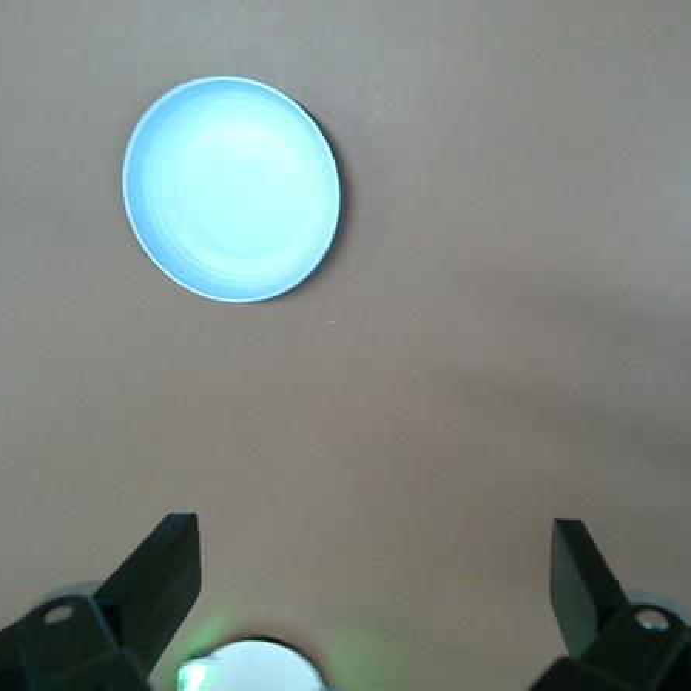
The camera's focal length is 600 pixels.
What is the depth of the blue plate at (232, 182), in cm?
53.6
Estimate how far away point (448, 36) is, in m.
0.518
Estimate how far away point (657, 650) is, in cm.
9.7
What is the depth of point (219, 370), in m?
0.606
